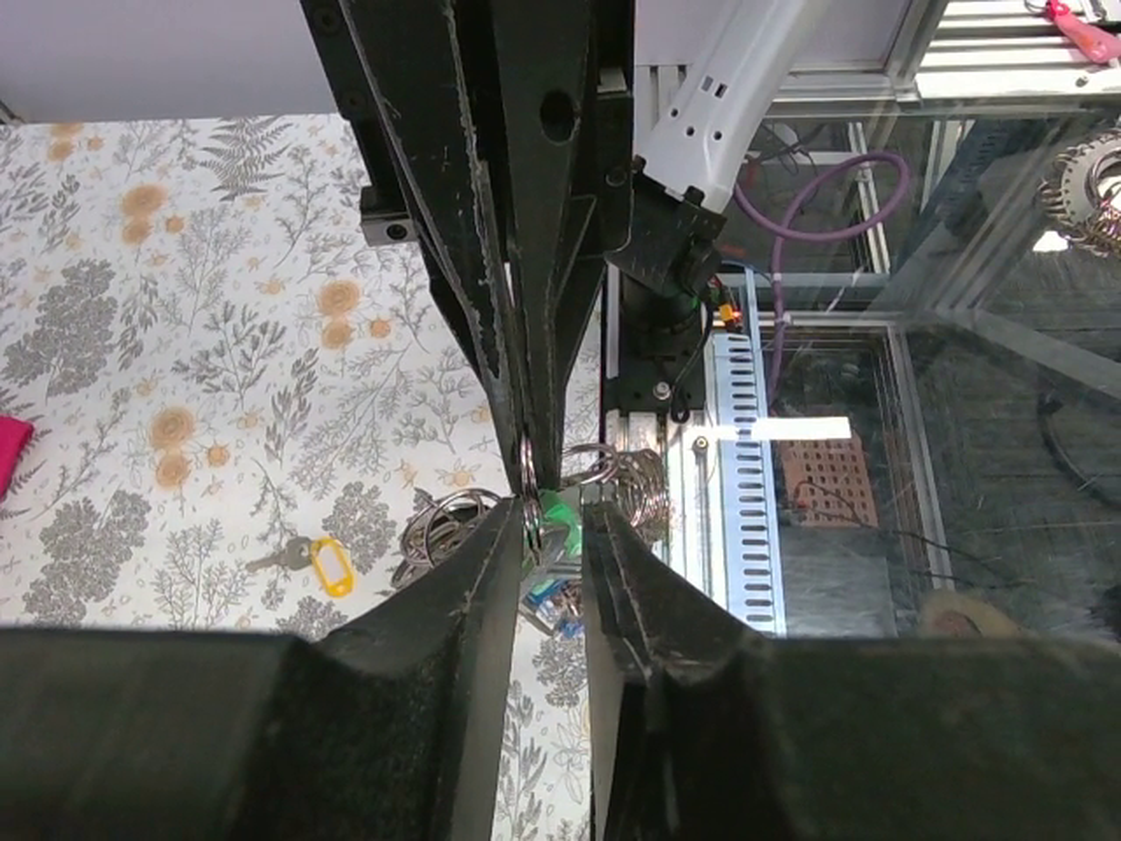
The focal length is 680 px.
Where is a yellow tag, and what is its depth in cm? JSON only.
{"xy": [328, 556], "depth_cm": 52.2}
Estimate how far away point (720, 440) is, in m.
0.541
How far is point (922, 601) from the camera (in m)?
0.478
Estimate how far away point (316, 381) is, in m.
0.589
